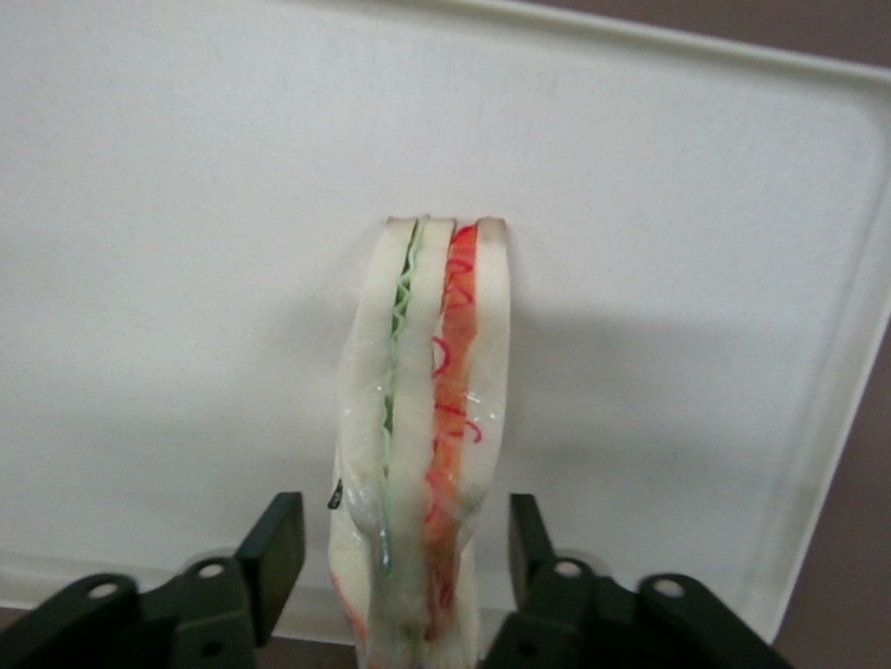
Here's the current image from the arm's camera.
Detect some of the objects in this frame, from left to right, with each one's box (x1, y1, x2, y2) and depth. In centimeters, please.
white plastic tray: [0, 0, 891, 638], 20.4 cm
wrapped sandwich: [329, 217, 510, 669], 16.0 cm

